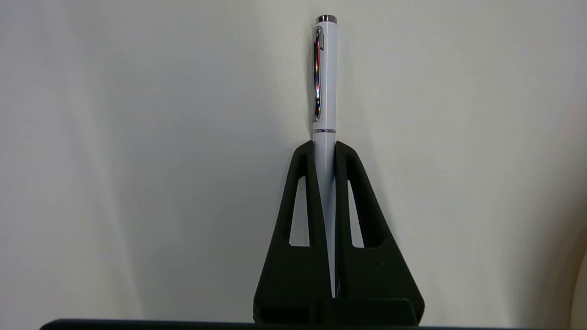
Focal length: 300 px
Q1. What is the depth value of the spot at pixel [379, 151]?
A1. It's 13.0 cm away.

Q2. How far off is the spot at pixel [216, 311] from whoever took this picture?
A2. The spot at pixel [216, 311] sits about 12.4 cm away.

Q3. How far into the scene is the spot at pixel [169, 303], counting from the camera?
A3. The spot at pixel [169, 303] sits about 12.3 cm away.

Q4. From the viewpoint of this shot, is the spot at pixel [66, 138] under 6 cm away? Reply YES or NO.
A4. NO.

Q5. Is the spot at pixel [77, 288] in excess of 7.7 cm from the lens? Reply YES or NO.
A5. YES.

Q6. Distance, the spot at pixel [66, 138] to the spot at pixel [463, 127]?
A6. approx 16.9 cm

